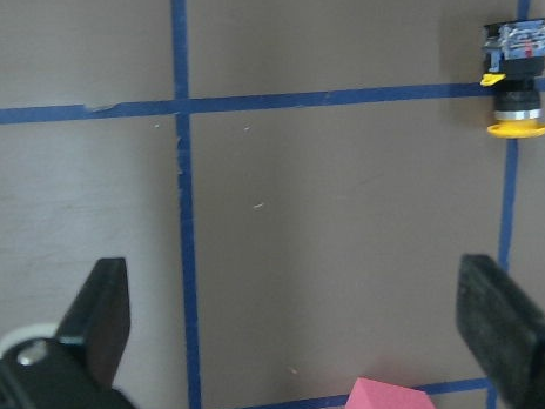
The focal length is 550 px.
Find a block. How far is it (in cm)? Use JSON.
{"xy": [375, 400], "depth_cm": 40.6}
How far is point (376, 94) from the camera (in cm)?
38.6
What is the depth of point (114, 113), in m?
0.369
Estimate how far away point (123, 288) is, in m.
0.139
